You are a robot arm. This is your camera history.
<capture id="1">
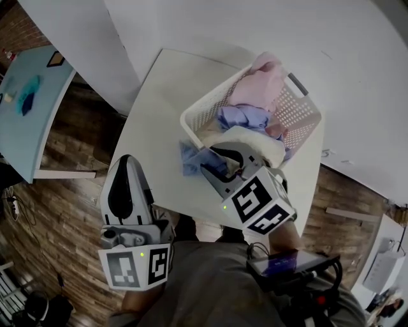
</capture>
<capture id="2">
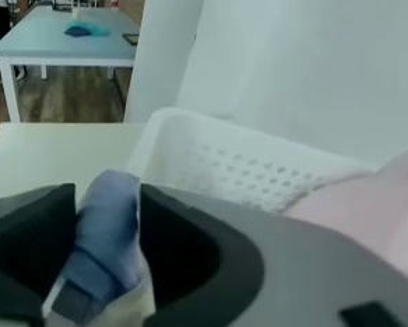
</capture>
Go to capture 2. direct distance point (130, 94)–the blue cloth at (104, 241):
82 cm.
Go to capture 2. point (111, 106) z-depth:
157 cm.
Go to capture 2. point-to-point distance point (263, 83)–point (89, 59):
65 cm.
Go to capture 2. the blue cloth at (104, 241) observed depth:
10 cm.
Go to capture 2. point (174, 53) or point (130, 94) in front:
Point (174, 53).
